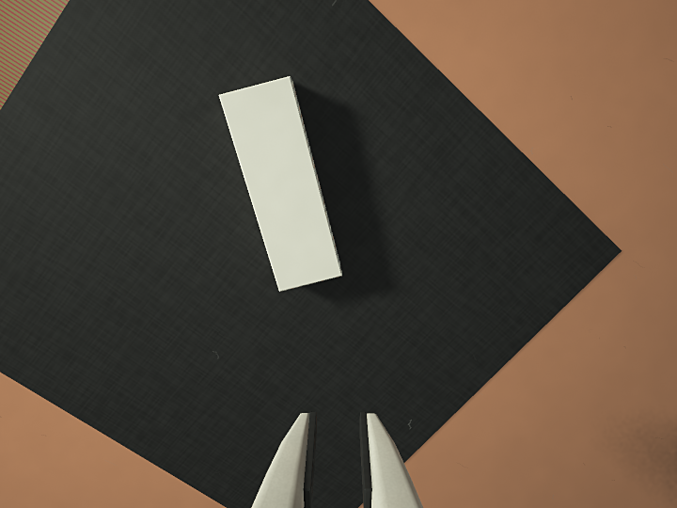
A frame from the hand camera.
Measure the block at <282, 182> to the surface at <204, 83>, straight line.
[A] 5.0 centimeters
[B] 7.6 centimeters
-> B
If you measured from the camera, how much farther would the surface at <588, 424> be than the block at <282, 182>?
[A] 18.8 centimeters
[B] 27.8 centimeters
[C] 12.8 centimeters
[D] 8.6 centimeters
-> D
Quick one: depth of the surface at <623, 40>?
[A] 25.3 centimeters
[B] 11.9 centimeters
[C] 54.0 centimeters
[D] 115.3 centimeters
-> A
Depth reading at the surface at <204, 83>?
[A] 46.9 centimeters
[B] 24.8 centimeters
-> B
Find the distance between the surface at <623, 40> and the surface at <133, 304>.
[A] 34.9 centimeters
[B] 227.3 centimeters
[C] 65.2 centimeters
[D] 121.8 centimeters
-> A
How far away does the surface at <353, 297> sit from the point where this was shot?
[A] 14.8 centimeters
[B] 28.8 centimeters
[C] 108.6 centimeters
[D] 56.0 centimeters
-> B
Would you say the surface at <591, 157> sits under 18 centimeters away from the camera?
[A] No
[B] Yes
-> A
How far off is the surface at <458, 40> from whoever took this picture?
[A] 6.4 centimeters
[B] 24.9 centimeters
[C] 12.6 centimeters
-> B
